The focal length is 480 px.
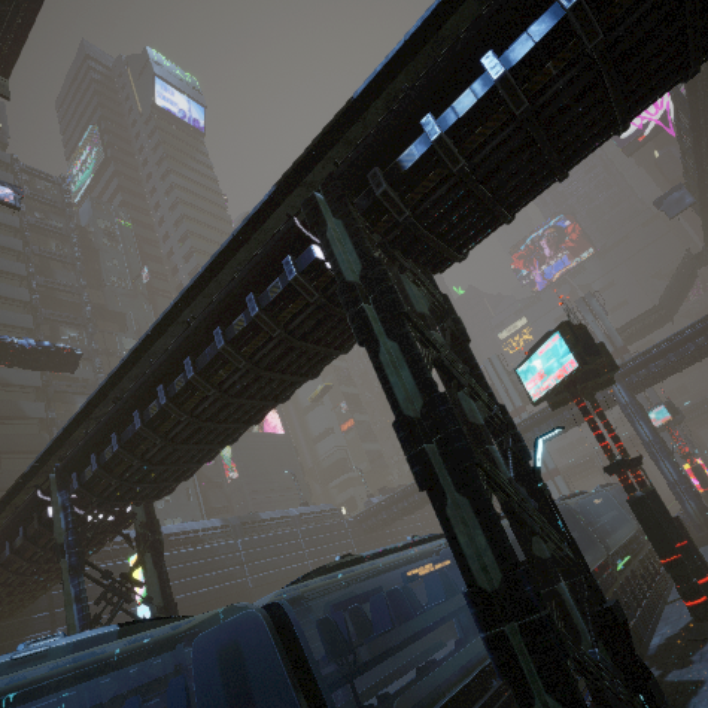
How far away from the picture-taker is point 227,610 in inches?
1246

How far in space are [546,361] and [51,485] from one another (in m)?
17.1

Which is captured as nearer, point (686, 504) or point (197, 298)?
point (197, 298)

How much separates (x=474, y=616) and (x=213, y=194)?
80.4 meters

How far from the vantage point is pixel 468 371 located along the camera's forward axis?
9618 millimetres

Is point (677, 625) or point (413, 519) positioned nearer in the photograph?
point (677, 625)

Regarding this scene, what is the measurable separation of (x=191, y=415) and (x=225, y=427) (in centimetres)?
113

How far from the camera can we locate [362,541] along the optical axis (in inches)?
1739

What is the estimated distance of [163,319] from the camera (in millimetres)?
12536

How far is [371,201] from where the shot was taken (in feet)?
31.3

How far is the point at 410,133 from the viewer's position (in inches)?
364

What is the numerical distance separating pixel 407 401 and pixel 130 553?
29.1 metres

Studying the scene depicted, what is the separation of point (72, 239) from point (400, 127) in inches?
2234

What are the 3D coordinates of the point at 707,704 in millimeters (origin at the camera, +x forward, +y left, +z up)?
(7863, -6754, -6693)

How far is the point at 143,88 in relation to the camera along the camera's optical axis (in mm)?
81759

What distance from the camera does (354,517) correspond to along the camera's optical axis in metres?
46.0

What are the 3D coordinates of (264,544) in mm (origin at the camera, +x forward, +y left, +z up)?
(36537, 6805, -14873)

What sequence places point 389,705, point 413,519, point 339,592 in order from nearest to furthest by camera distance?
point 389,705
point 339,592
point 413,519

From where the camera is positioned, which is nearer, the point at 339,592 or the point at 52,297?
the point at 339,592

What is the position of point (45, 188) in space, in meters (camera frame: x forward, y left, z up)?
(61.21, 35.04, 18.59)

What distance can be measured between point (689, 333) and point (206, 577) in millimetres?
36245

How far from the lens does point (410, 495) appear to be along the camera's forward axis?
4205cm

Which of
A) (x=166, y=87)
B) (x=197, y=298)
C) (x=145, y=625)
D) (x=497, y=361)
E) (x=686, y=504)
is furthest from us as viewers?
(x=166, y=87)
